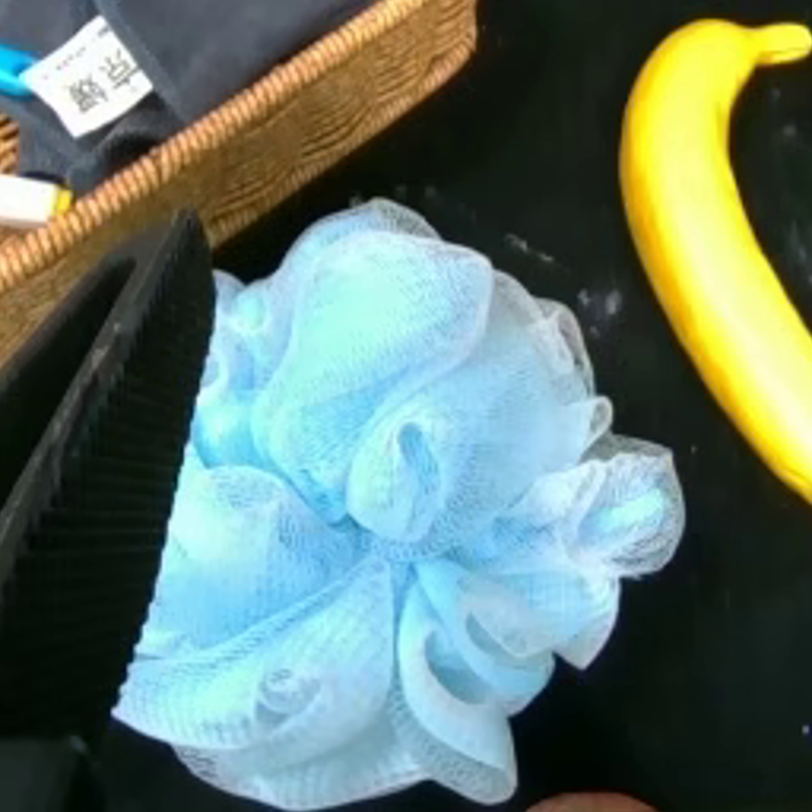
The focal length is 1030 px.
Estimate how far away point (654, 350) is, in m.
0.340
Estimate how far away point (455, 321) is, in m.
0.214
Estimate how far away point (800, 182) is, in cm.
37.4
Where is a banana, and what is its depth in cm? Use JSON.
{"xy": [734, 318], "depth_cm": 31.8}
